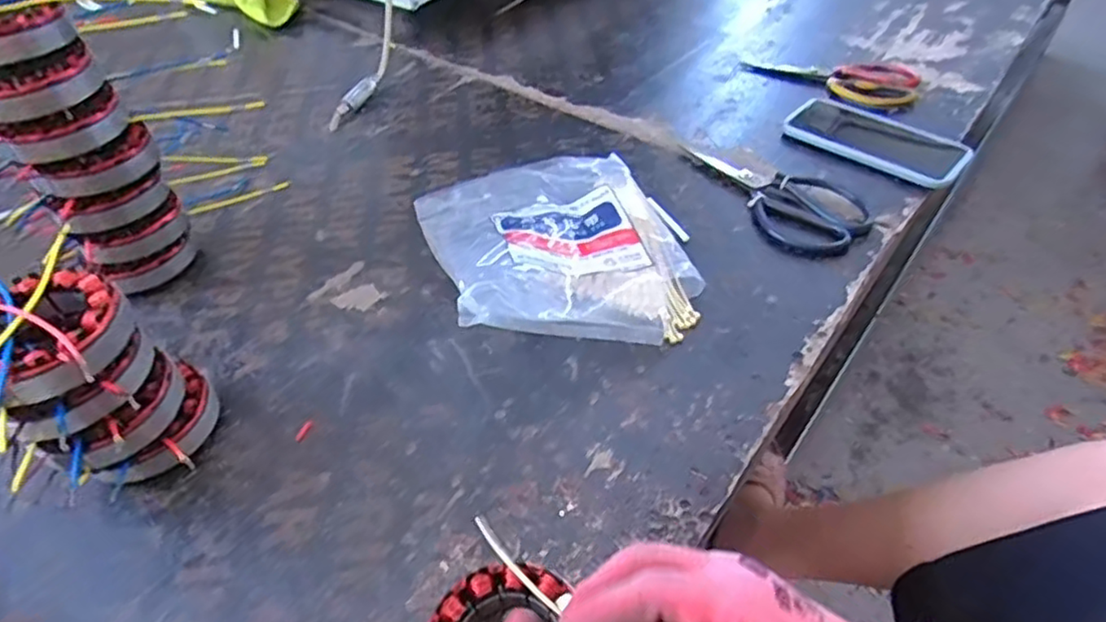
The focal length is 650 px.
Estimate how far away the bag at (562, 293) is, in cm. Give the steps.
Edge pixels: (429, 247), (683, 247)
Real size: about 21.4 cm
Size in the image = 683 - 429 = 254 px
Distance from the camera = focal length * real size / size in the image = 650 * 21.4 / 254 = 54.8 cm
